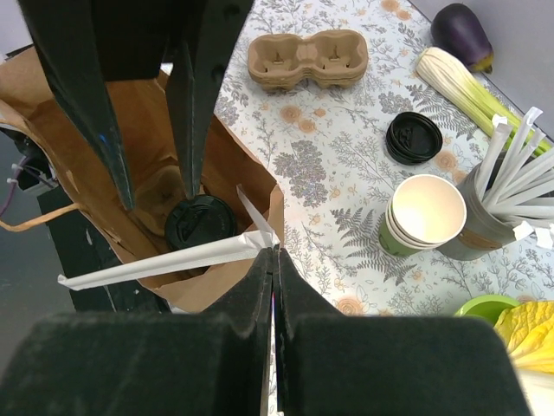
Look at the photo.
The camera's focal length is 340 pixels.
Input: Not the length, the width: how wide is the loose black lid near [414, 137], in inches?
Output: Approx. 3.6 in
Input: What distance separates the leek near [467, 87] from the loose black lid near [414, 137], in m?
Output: Approx. 0.147 m
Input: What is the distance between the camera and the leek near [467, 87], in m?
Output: Approx. 0.606 m
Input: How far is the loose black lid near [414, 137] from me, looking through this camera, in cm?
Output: Approx. 58.0 cm
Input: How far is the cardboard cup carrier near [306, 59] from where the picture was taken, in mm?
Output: Approx. 603 mm
